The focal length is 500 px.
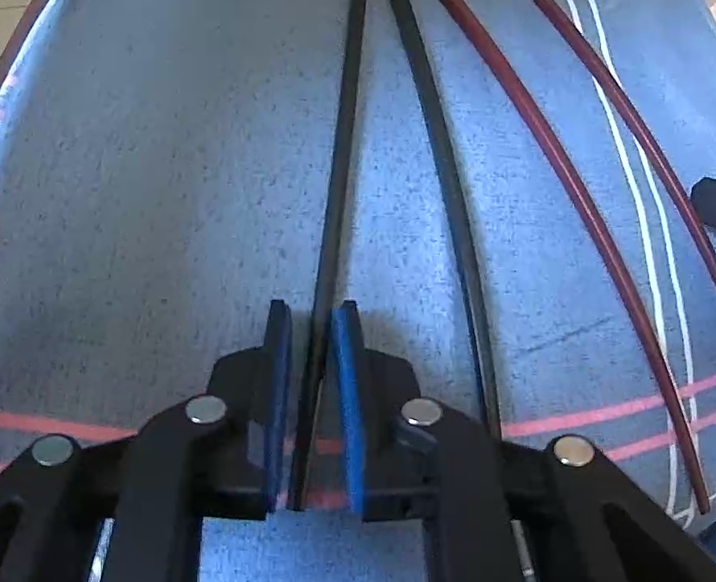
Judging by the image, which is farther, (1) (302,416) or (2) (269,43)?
(2) (269,43)

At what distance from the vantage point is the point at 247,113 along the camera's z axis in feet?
0.484

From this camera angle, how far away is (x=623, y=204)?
0.170m

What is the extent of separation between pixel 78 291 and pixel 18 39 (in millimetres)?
122

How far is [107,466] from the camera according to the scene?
6.9cm

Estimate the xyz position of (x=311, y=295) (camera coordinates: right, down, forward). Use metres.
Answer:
(-0.012, 0.001, 0.133)

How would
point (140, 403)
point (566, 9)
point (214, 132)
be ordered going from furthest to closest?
point (566, 9), point (214, 132), point (140, 403)

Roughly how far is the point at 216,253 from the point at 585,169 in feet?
0.448

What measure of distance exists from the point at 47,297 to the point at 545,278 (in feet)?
0.478

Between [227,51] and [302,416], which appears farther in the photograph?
[227,51]

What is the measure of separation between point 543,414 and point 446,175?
3.16 inches

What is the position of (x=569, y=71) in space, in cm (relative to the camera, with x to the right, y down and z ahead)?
(9.7, -9.3, 19.0)

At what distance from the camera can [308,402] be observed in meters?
0.125

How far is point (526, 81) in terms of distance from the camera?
18.0 centimetres

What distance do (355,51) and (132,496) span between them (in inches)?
6.28

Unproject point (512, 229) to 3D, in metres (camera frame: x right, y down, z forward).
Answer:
(0.050, -0.018, 0.154)

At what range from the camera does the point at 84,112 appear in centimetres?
12.4

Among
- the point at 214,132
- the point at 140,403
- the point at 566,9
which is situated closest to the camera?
the point at 140,403

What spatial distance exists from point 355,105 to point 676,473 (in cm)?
17.3

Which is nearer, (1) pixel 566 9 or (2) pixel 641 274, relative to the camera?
(2) pixel 641 274

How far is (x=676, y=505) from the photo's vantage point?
0.445ft

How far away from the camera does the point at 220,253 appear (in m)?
0.131

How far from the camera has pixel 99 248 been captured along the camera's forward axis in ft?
0.392
